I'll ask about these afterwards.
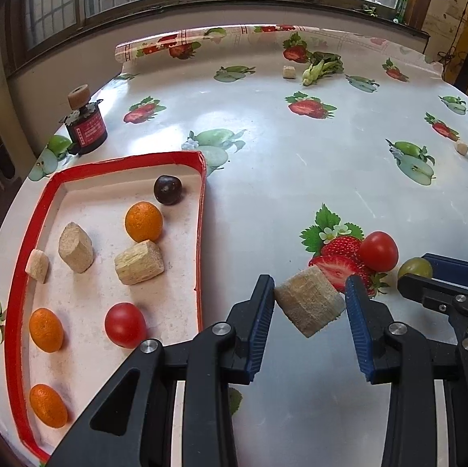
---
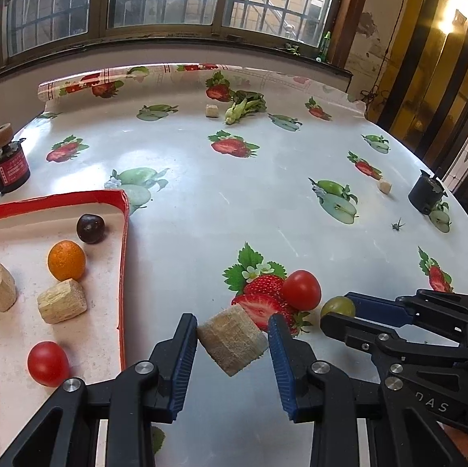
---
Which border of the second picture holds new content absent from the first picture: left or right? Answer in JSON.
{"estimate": "right"}

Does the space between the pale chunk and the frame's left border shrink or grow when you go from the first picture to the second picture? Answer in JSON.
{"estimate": "shrink"}

